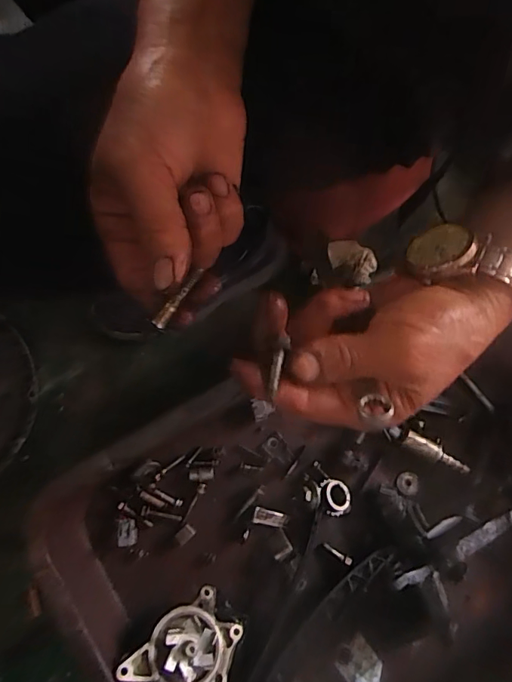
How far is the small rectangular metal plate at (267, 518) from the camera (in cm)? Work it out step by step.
Edge pixels: (253, 514), (286, 523)
Real size ≈ 4.2 cm
Apparent size = √((286 − 253)² + (523 − 514)²) = 34 px
Focal length ≈ 470 px
Depth = focal length × real size / apparent size = 470 × 4.2 / 34 = 58.1 cm
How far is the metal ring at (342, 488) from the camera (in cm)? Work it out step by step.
Edge pixels: (338, 480), (338, 512)
Real size ≈ 3.9 cm
Apparent size = 512 − 480 = 32 px
Depth = focal length × real size / apparent size = 470 × 3.9 / 32 = 57.3 cm
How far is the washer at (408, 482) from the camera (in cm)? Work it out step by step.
Edge pixels: (407, 471), (407, 497)
Real size ≈ 3.2 cm
Apparent size = 497 − 471 = 26 px
Depth = focal length × real size / apparent size = 470 × 3.2 / 26 = 57.8 cm
